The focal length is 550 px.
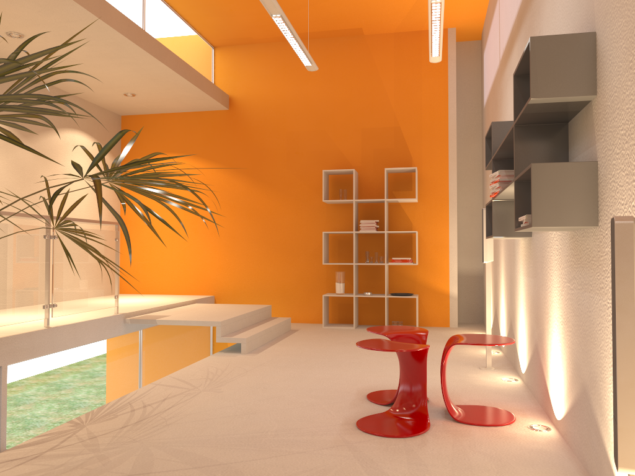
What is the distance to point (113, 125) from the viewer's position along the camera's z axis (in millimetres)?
7843

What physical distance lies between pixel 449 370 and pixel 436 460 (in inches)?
78.5

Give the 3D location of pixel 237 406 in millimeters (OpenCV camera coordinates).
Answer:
(-495, 1041, 3389)

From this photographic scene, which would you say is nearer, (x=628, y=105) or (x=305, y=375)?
(x=628, y=105)

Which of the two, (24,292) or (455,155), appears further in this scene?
(455,155)

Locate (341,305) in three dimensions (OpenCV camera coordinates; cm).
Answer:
(32, 90, 729)

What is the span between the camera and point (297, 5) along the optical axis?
646 cm

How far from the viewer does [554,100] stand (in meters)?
2.28

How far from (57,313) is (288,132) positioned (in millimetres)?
4027

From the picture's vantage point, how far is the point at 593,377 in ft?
7.48

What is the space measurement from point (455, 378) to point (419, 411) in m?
1.17

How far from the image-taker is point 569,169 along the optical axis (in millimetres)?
2228

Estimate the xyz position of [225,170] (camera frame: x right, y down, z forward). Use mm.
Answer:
(-1286, -940, 7681)

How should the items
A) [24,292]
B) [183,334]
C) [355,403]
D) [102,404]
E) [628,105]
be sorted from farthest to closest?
[183,334] > [102,404] > [24,292] > [355,403] > [628,105]

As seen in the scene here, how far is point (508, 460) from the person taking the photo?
2521mm

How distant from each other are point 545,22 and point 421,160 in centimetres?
393

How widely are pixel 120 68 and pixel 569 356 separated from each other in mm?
5292

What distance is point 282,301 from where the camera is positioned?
7.46m

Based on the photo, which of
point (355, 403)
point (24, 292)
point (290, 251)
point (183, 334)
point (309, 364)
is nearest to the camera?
point (355, 403)

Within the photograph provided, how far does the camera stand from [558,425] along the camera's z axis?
2.93m

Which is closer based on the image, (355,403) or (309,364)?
(355,403)

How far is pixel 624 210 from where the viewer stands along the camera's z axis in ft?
6.26

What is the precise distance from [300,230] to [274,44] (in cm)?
259
